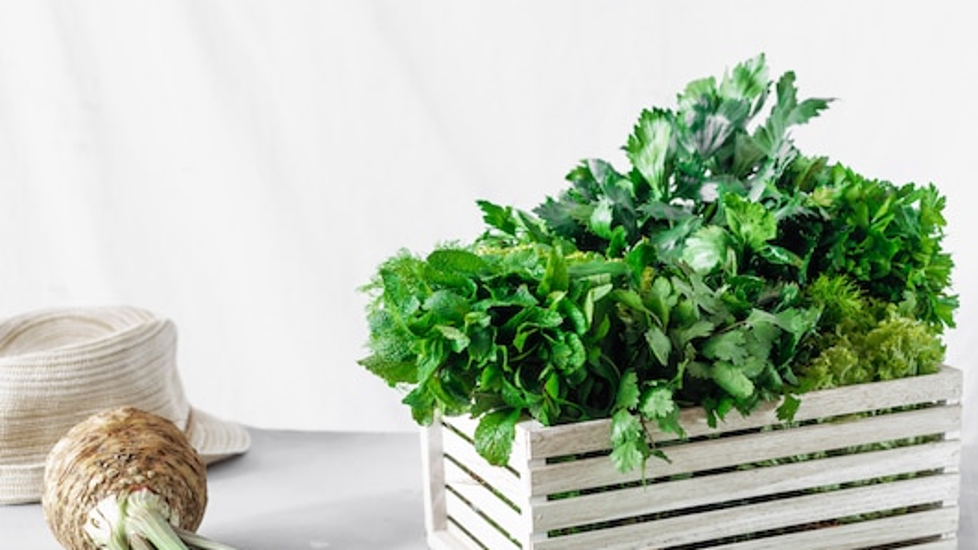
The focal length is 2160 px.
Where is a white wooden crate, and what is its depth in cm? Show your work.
Pixel: (702, 508)
Edges: (429, 541), (956, 475)
Apparent size = √((956 − 429)² + (541 − 475)²) = 531 px
Actual size ≈ 33.9 cm
Distance from the camera = focal length × actual size ÷ apparent size = 2160 × 33.9 ÷ 531 = 137.9 cm
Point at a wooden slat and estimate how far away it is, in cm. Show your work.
Pixel: (759, 418)
Edges: (526, 443), (962, 384)
Apparent size = √((962 − 526)² + (443 − 384)²) = 440 px
Actual size ≈ 27.9 cm
Distance from the camera = focal length × actual size ÷ apparent size = 2160 × 27.9 ÷ 440 = 137.0 cm
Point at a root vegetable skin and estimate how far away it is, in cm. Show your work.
Pixel: (117, 477)
Edges: (45, 512), (192, 447)
Apparent size = √((192 − 45)² + (512 − 447)²) = 161 px
Actual size ≈ 10.8 cm
Distance from the camera = focal length × actual size ÷ apparent size = 2160 × 10.8 ÷ 161 = 144.9 cm
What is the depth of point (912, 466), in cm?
141.5
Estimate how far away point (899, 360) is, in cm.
138.3
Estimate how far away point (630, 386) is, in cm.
129.0
